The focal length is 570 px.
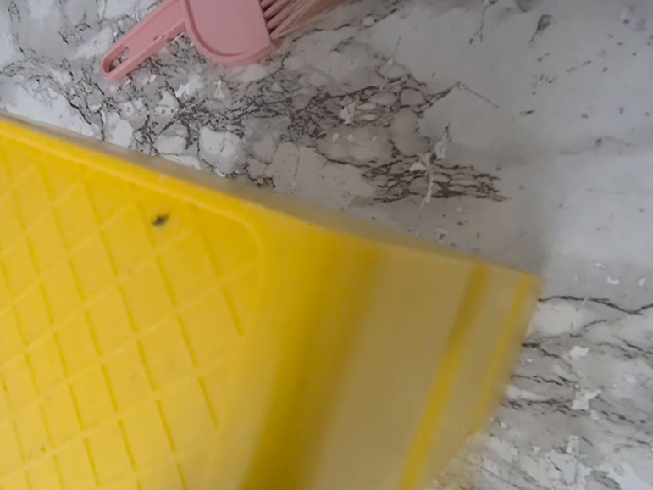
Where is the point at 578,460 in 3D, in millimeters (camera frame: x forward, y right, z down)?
(270, 105, 88)

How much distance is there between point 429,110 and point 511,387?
0.131 meters

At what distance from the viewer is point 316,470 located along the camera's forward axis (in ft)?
0.270

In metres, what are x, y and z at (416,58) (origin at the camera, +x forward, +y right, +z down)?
(0.312, 0.041, -0.087)

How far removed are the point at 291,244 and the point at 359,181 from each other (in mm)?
243

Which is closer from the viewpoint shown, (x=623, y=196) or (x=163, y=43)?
(x=623, y=196)

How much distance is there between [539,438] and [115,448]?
0.229 meters

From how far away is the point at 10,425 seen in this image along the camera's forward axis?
0.346ft

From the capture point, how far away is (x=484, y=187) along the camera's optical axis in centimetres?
29.4

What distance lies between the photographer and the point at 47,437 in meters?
0.100

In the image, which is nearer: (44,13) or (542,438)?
(542,438)

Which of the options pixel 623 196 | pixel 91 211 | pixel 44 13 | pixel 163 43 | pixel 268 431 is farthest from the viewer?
pixel 44 13

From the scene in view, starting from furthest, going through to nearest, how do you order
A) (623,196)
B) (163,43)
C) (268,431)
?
1. (163,43)
2. (623,196)
3. (268,431)

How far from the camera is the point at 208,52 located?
1.175 feet

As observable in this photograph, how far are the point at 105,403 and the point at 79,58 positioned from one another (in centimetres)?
38.8

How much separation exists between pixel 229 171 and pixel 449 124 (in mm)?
129

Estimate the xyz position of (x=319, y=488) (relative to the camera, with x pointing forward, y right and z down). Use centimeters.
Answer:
(8.5, -0.2, 3.4)

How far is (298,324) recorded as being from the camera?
3.08 inches

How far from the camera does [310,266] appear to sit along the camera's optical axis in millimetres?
79

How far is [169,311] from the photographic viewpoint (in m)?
0.090

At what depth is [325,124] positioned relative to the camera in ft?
1.082

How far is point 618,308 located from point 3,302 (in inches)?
9.72

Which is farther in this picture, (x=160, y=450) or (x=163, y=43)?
(x=163, y=43)
